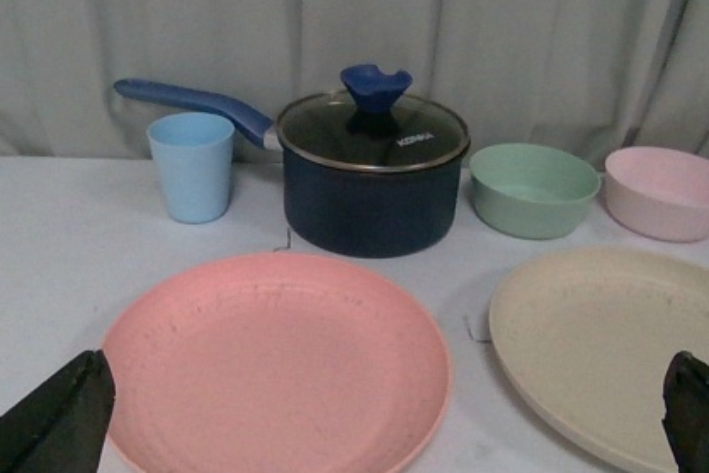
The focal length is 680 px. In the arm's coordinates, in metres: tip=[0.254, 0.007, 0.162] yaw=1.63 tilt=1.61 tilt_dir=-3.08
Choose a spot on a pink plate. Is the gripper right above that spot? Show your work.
Pink plate: at (276, 380)
Spot straight below the gripper: below the picture
Gap right in the picture ~ -0.024 m
Gap up in the picture ~ 0.274 m
Picture right, in the arm's axes = (cos(yaw), sin(yaw)) = (cos(1.63), sin(1.63)) = (-0.059, 0.998)
Picture up, in the arm's axes = (-sin(yaw), cos(yaw)) = (-0.998, -0.059)
Move = gap right * picture right + gap up * picture up = -0.024 * (-0.059, 0.998) + 0.274 * (-0.998, -0.059) = (-0.272, -0.040) m
Target = tip + move = (0.254, 0.007) + (-0.272, -0.040) = (-0.018, -0.033) m
Distance to move = sqrt((-0.272)**2 + (-0.040)**2) = 0.275 m
Lined up (within 0.02 m)? 0.275 >= 0.02, so no
